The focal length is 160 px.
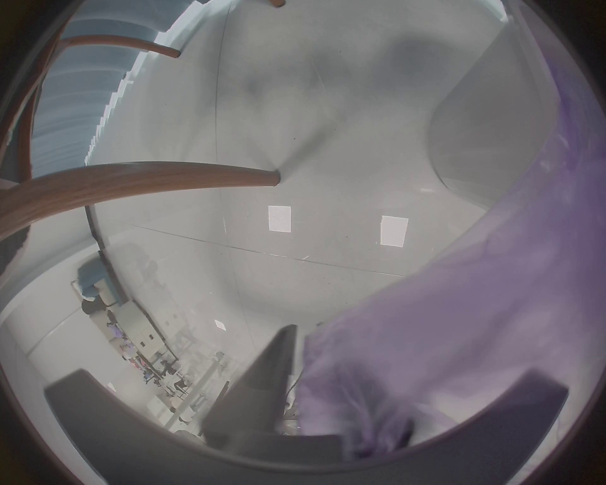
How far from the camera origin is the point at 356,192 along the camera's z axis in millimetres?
260

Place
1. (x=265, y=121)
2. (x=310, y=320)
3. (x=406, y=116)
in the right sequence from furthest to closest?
(x=310, y=320)
(x=265, y=121)
(x=406, y=116)

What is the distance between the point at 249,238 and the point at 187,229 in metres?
0.251

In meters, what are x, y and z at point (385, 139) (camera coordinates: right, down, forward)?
(0.130, -0.162, 0.213)

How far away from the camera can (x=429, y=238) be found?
0.242m

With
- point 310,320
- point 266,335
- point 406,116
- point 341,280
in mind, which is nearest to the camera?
point 406,116

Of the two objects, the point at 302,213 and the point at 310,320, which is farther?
the point at 310,320

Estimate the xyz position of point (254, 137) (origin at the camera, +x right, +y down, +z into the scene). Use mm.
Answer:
(-94, -204, 277)

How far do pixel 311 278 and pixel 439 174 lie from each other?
31.5 cm

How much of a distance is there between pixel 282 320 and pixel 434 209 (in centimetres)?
46.2

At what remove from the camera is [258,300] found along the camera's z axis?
45.5cm

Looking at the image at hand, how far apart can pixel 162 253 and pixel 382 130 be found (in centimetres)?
87.6

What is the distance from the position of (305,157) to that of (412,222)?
0.217 meters

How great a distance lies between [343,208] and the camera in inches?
10.94

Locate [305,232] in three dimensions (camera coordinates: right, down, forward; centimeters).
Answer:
(0.4, -2.1, 31.9)

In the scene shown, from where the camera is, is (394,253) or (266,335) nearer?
(394,253)

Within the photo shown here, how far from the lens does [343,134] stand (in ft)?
0.761

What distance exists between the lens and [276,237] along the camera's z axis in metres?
0.346

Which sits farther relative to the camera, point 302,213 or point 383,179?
point 302,213

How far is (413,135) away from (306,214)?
0.229 meters

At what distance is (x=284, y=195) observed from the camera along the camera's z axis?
0.304 m

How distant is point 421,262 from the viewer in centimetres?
26.2

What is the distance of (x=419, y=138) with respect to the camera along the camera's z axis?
194 millimetres
